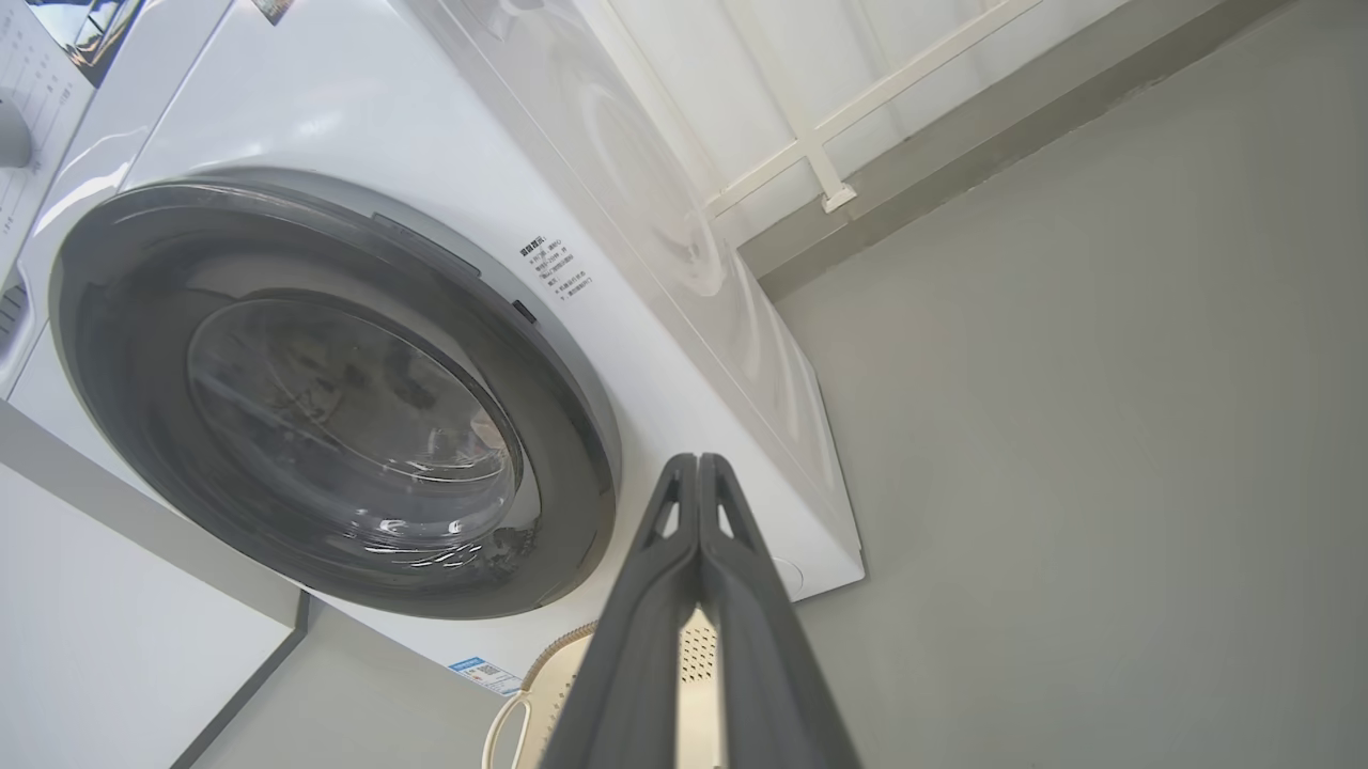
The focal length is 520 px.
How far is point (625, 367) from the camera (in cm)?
39.5
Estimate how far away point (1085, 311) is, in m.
0.609
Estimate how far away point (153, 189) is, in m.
0.297
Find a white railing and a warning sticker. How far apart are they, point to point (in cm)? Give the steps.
White railing: at (819, 131), depth ≈ 96.2 cm
Warning sticker: at (558, 268), depth ≈ 35.2 cm
Offset in the image plane ≈ 52.2 cm
Depth offset = 96.2 − 35.2 = 61.0 cm
Straight-line distance = √(offset in the image plane² + depth offset²) = √(52.2² + 61.0²) = 80.3 cm
